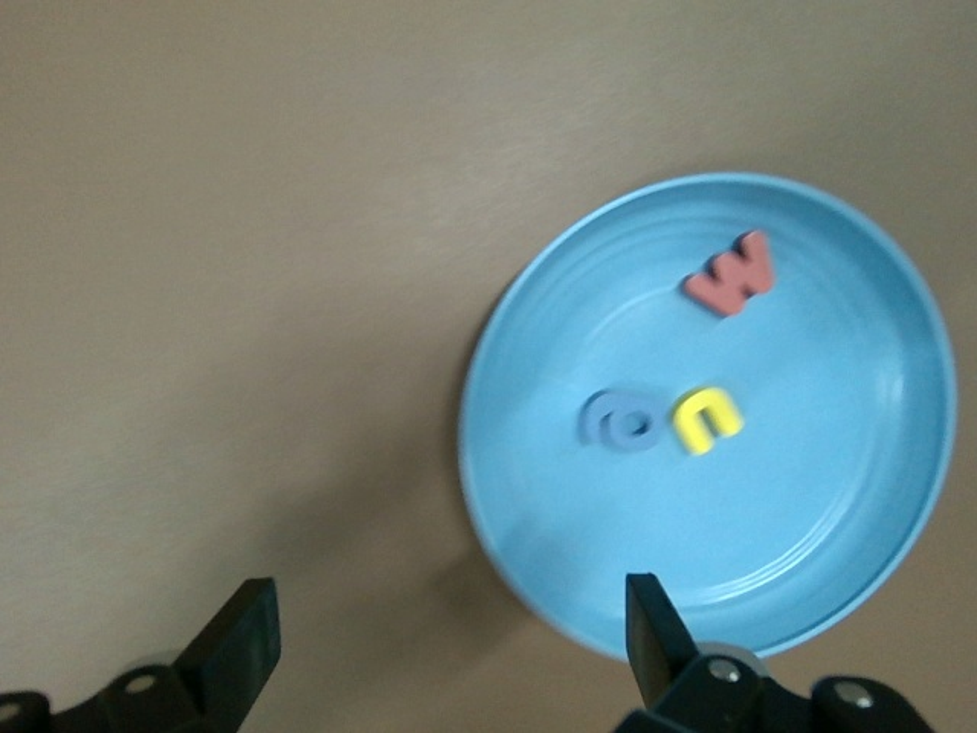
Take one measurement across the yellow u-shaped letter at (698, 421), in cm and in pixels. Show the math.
Real size ≈ 2.6 cm
Endpoints: (679, 434), (732, 401)
Size in pixels = √((732 - 679)² + (434 - 401)²) = 62 px
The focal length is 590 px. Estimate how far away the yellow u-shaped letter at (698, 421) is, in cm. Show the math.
Distance from the camera = focal length · real size / size in pixels = 590 · 2.6 / 62 = 24.7 cm
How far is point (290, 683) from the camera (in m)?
0.257
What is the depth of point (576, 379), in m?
0.244
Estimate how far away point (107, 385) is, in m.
0.236
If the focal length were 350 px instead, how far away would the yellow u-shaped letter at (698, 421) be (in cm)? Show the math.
Distance from the camera = focal length · real size / size in pixels = 350 · 2.6 / 62 = 14.7 cm
